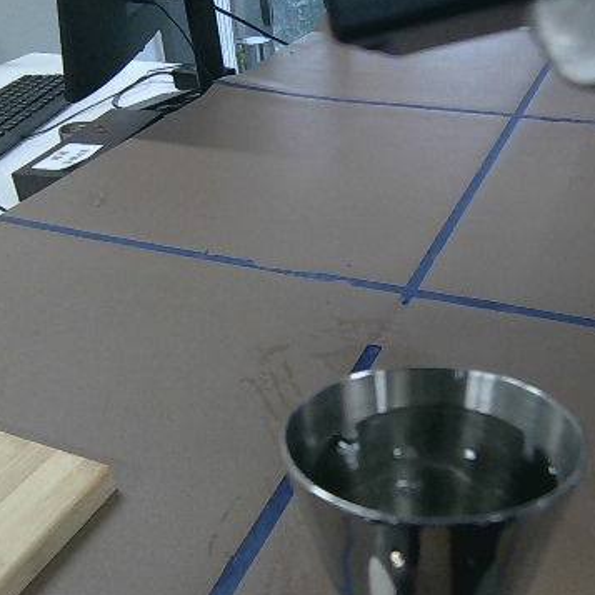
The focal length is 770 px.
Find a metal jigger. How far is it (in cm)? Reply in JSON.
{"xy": [435, 475], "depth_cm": 13.6}
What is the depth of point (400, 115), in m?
0.903
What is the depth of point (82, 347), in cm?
52.9
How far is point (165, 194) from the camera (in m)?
0.737
